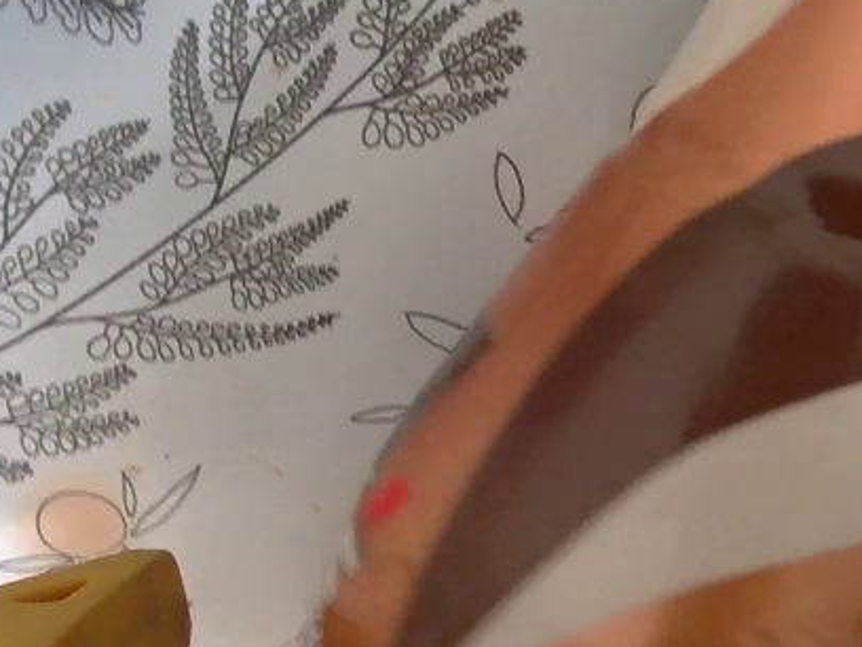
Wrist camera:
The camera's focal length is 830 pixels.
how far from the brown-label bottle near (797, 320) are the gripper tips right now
Approximately 4.9cm
